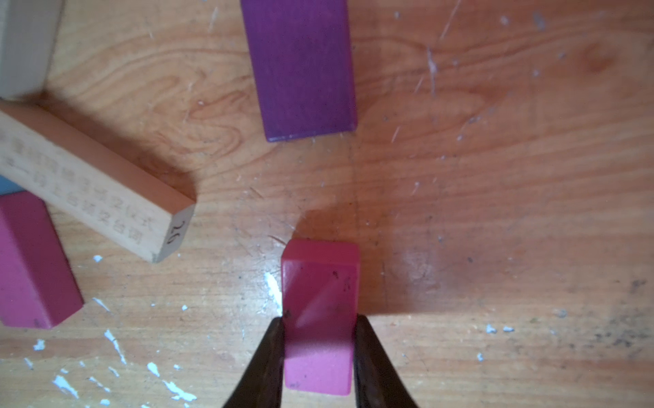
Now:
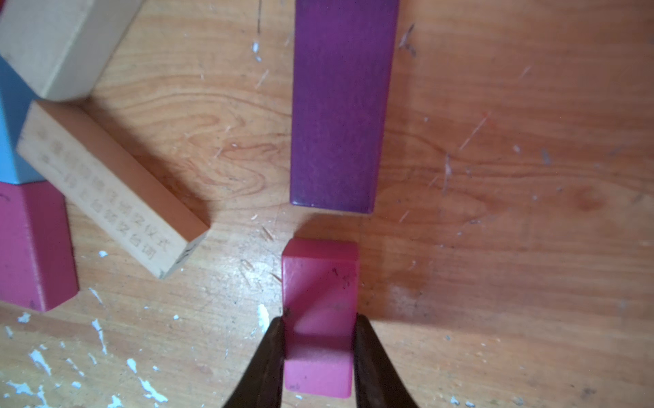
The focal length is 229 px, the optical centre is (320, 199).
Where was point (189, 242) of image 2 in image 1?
[174, 215]
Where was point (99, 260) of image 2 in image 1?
[96, 266]
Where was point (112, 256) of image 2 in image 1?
[107, 259]
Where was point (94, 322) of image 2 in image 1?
[107, 333]
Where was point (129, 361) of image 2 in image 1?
[149, 366]
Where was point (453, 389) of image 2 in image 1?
[487, 316]
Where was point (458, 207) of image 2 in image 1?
[452, 108]
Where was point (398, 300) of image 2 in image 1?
[408, 232]
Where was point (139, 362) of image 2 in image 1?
[159, 365]
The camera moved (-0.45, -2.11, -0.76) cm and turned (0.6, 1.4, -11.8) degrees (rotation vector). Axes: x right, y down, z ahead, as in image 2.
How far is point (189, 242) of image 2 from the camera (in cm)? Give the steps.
Match in image 1: (174, 215)
Lens distortion: small
Without the rotation = (174, 215) rotated by (-0.6, -1.4, 11.8) degrees = (166, 186)
Disparity in y = 186 - 242 = -56 px
Pixels from centre = 186 - 199 = -13 px
Depth = (focal length * move down - pixels from centre * move ahead) / disparity = (229 * (-2.11) - (-13) * (-0.76)) / (-56) = (-483.19 - 9.88) / (-56) = -493.07 / (-56) = 8.8 cm
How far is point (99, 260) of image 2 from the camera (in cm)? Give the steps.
Match in image 1: (96, 266)
Lens distortion: small
Without the rotation = (96, 266) rotated by (-0.6, -1.4, 11.8) degrees = (75, 221)
Disparity in y = 221 - 260 = -39 px
Pixels from centre = 221 - 199 = 22 px
Depth = (focal length * move down - pixels from centre * move ahead) / disparity = (229 * (-2.11) - 22 * (-0.76)) / (-39) = (-483.19 - (-16.72)) / (-39) = -466.47 / (-39) = 12.0 cm
